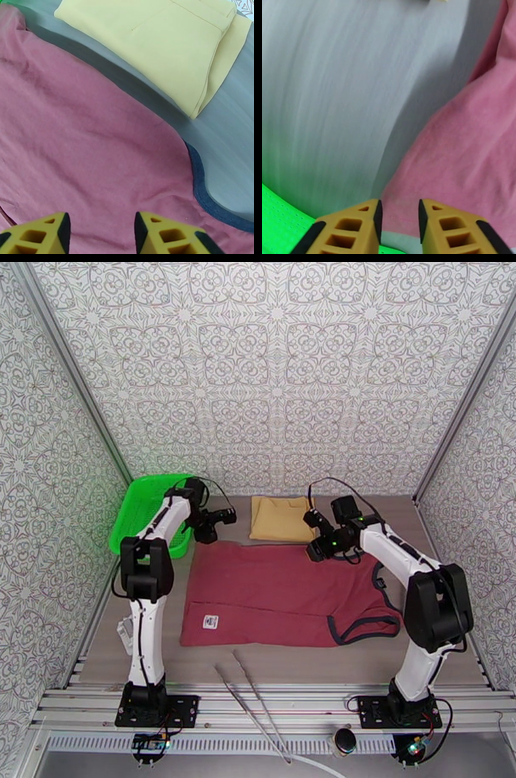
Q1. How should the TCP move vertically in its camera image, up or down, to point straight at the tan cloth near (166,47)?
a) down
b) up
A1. b

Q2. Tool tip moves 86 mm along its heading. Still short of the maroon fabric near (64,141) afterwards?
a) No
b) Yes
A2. b

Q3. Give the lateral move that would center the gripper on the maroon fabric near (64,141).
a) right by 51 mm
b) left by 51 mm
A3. b

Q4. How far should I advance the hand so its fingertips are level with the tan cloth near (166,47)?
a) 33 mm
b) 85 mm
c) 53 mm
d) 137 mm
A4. d

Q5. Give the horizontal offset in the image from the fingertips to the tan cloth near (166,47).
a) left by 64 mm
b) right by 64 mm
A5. b

